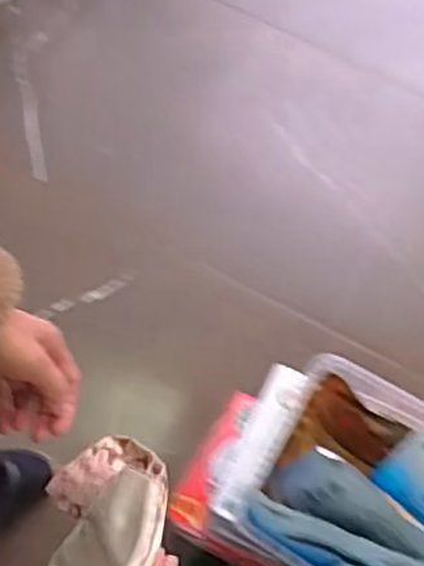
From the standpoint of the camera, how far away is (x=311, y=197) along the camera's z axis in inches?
61.86

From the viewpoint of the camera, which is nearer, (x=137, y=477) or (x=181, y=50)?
(x=137, y=477)

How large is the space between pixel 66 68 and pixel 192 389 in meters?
0.727

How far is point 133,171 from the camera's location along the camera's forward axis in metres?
1.564

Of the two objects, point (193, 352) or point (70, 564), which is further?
point (193, 352)

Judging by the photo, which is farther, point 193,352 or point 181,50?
point 181,50

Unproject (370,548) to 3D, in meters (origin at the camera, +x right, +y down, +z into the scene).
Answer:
(0.116, 0.195, 0.588)

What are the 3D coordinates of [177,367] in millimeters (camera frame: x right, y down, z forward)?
(-64, 154, 1447)

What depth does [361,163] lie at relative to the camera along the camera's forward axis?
160.6 cm

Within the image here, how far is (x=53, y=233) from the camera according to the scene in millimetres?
1501

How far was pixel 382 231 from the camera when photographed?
1570mm

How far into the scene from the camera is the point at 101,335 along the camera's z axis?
57.35 inches

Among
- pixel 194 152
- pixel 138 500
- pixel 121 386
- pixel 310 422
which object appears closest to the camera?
pixel 138 500

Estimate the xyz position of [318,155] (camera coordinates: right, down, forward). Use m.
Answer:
(0.212, -0.256, 1.602)

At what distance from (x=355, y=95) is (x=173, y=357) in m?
0.660

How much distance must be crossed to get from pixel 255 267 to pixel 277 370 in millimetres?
660

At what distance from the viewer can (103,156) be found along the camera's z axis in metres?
1.561

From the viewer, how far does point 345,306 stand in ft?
4.911

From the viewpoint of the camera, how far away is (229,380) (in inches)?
56.58

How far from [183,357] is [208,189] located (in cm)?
33.7

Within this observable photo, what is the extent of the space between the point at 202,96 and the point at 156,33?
0.572 ft

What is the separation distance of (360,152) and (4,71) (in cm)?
72.6

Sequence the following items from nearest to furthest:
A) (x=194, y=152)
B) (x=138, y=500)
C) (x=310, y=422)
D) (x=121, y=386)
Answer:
(x=138, y=500), (x=310, y=422), (x=121, y=386), (x=194, y=152)
